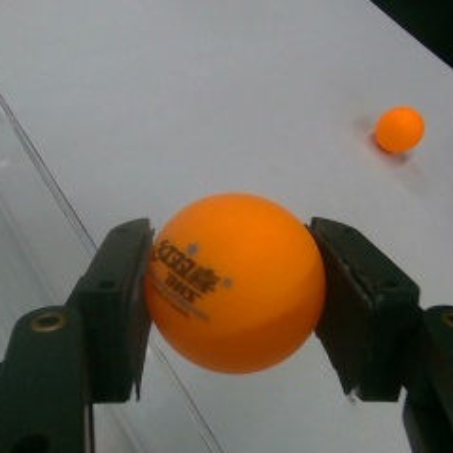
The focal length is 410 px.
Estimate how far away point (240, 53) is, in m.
0.389
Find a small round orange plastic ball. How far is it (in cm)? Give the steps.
Location: (401, 125)
Edge pixels: (400, 106), (400, 151)
Size in the image = 151 - 106 = 45 px
Real size ≈ 3.9 cm
Distance from the camera = focal length * real size / size in the image = 410 * 3.9 / 45 = 35.5 cm
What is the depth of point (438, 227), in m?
0.337
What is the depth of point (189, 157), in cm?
29.4
